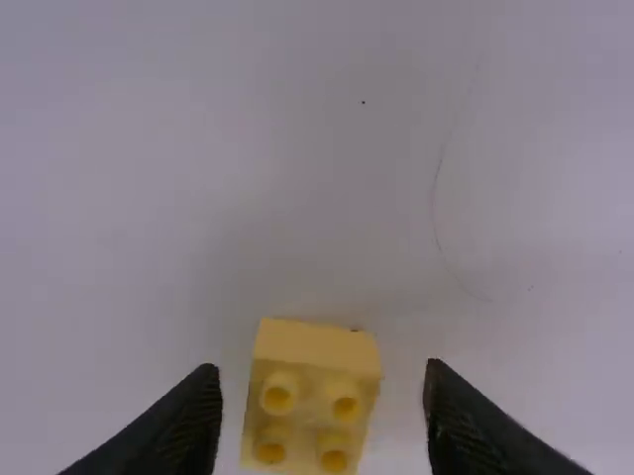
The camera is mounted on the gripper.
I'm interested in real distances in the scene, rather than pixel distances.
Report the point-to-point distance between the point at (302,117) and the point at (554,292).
0.081 meters
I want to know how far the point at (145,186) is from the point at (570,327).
0.119 meters
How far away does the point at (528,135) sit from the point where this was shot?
0.091 meters
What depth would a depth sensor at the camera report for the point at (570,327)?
0.107 meters
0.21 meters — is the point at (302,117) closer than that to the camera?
yes
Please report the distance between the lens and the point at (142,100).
0.088 meters
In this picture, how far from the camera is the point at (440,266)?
0.102 meters
